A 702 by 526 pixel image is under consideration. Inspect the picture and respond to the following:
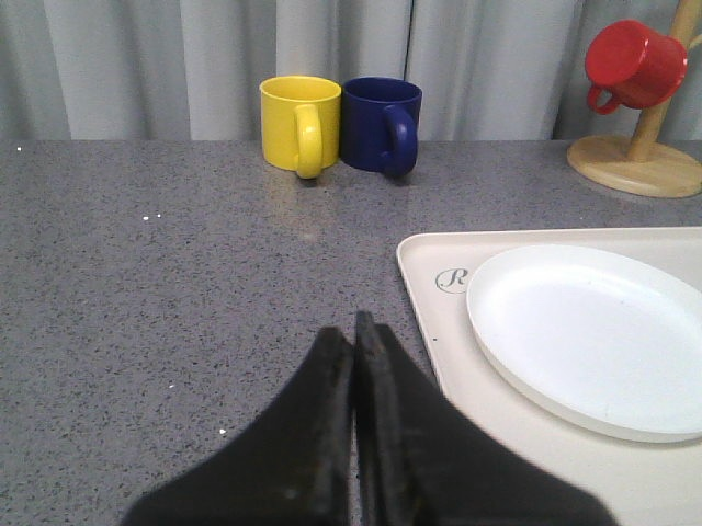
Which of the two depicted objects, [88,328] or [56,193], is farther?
[56,193]

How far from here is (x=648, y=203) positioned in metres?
0.565

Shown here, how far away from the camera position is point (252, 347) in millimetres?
362

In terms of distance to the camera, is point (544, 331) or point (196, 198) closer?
point (544, 331)

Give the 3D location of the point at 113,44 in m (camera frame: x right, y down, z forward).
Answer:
(-0.262, -0.213, 0.595)

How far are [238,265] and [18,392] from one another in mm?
173

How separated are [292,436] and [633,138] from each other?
2.147 feet

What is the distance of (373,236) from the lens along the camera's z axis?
48.7 cm

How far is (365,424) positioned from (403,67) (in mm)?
587

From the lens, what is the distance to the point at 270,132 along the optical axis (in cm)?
58.4

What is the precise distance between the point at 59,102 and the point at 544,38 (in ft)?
1.881

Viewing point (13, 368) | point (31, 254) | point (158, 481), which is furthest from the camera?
point (31, 254)

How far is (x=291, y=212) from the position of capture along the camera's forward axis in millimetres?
517

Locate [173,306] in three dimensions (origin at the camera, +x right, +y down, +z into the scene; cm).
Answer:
(-13.0, 4.9, 39.3)

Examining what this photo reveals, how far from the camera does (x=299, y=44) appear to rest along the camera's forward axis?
1.986ft

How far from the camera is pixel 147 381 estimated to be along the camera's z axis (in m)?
0.333

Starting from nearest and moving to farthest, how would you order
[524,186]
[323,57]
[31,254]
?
[31,254] → [524,186] → [323,57]

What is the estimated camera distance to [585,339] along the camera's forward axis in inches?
14.94

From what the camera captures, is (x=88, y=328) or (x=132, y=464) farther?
(x=88, y=328)

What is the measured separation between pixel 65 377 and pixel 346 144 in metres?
0.373

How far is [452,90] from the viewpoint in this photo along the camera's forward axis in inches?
26.16

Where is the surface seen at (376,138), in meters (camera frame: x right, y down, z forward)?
(0.027, -0.107, 0.577)

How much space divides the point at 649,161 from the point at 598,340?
1.116 feet
